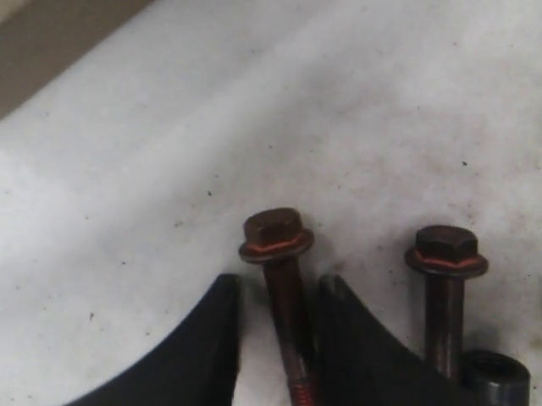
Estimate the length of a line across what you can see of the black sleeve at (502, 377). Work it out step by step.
True size ≈ 1.8 cm
Endpoints: (461, 377), (529, 377)
Size in pixels = 529 − 461 = 68 px
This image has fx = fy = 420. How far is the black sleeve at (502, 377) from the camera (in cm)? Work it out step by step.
Depth = focal length × true size ÷ size in pixels = 420 × 1.8 ÷ 68 = 11.1 cm
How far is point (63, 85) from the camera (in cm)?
11.1
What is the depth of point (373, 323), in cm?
8.8
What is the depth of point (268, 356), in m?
0.125
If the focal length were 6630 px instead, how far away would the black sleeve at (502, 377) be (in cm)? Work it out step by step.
Depth = focal length × true size ÷ size in pixels = 6630 × 1.8 ÷ 68 = 175.5 cm
